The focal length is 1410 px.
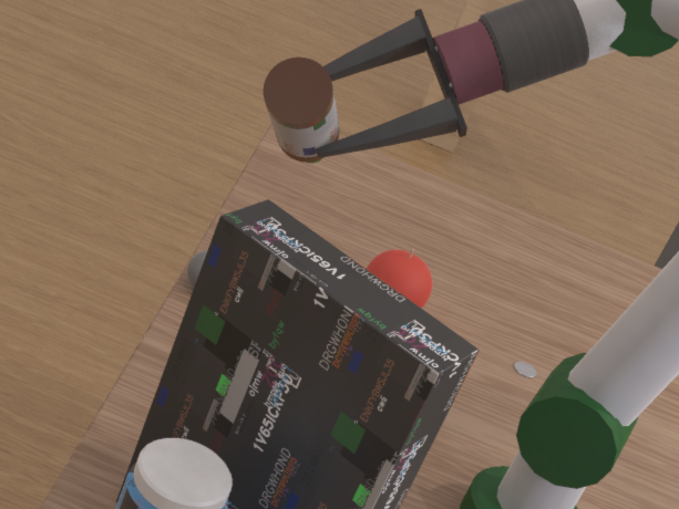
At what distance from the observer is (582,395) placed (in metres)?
1.14

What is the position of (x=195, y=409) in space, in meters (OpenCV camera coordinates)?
(-0.106, 0.115, 1.035)

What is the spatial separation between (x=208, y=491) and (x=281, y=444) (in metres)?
0.08

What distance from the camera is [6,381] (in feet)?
7.35

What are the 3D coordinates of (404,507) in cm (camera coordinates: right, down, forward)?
(5.7, 22.1, 123.5)

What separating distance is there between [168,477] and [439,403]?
0.613 feet

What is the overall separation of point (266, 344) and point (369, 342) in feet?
0.29

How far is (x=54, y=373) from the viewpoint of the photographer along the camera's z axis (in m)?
2.30

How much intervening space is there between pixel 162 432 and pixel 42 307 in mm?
1431

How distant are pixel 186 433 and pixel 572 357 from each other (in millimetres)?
362

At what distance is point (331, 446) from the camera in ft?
3.18

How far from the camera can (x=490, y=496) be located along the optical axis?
4.044 ft

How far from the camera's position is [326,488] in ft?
3.22

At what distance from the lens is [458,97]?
1189 mm

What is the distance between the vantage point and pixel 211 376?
1.02 meters

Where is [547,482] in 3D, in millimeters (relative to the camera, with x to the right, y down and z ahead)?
(174, 192, 1190)

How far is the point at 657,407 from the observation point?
153.1 centimetres
